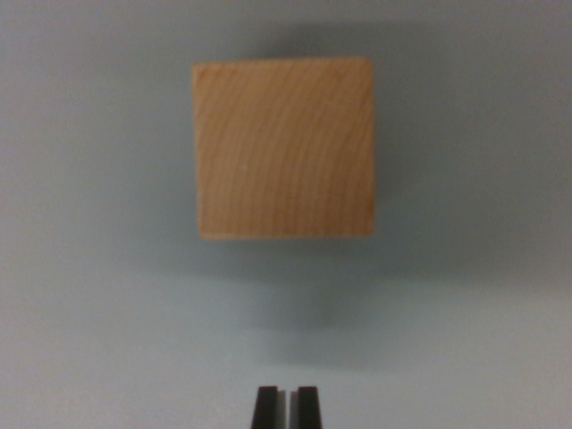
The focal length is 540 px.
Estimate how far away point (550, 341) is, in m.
0.179
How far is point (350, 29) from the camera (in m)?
0.172
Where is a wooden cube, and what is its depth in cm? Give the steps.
Position in the image: (284, 125)
Endpoints: (196, 151), (374, 146)
Size in the image = sqrt((374 - 196)**2 + (151 - 146)**2) = 178 px
Physical size ~ 4.4 cm
Depth = focal length * physical size / size in the image = 540 * 4.4 / 178 = 13.3 cm
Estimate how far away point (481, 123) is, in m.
0.174
